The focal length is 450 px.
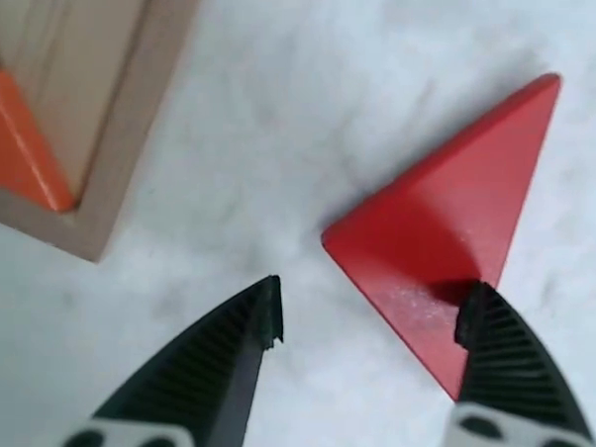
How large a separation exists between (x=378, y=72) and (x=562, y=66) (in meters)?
0.048

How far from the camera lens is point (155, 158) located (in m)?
0.127

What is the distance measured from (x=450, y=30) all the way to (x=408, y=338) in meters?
0.088

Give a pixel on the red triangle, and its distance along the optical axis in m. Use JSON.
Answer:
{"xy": [449, 219], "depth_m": 0.126}

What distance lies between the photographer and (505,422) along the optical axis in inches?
3.00

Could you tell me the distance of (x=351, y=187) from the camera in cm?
13.1

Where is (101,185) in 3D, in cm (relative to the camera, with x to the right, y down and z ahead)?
(-5.6, -1.1, 12.7)

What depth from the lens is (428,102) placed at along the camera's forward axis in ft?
0.404

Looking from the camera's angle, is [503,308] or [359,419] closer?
[503,308]

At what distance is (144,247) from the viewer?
5.36 inches

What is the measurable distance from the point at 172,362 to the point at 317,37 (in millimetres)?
87

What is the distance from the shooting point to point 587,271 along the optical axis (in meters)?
0.137

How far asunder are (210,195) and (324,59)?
0.162 feet

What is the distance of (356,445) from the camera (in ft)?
0.530

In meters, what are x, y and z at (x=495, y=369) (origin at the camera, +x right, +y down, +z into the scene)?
(0.040, 0.029, 0.091)

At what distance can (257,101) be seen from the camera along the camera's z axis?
4.85 inches

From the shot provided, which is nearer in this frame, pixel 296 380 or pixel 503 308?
pixel 503 308
